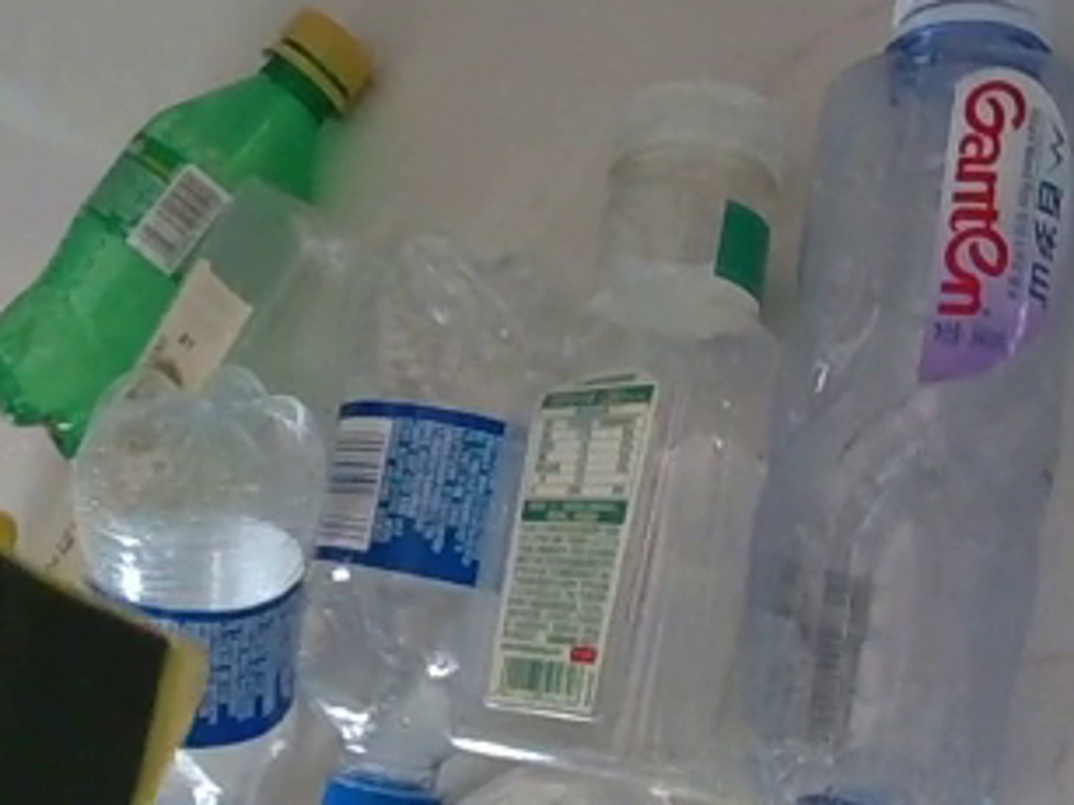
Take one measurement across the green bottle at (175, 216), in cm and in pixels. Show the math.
Physical size ≈ 16.1 cm
Endpoints: (2, 404), (348, 32)
Size in the image = √((348 - 2)² + (404 - 32)²) = 508 px
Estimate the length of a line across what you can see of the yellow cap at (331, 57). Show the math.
Physical size ≈ 3.0 cm
Endpoints: (292, 24), (367, 87)
Size in the image = √((367 - 292)² + (87 - 24)²) = 98 px
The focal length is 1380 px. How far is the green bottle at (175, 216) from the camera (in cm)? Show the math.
Distance from the camera = focal length × physical size / size in the image = 1380 × 16.1 / 508 = 43.7 cm
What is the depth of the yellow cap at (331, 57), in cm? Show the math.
Distance from the camera = focal length × physical size / size in the image = 1380 × 3.0 / 98 = 42.2 cm
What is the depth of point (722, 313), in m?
0.304
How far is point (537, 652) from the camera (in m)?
0.289
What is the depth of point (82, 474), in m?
0.375
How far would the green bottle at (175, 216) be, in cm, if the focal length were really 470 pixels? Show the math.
Distance from the camera = focal length × physical size / size in the image = 470 × 16.1 / 508 = 14.9 cm
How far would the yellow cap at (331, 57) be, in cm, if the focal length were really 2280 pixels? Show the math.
Distance from the camera = focal length × physical size / size in the image = 2280 × 3.0 / 98 = 69.8 cm
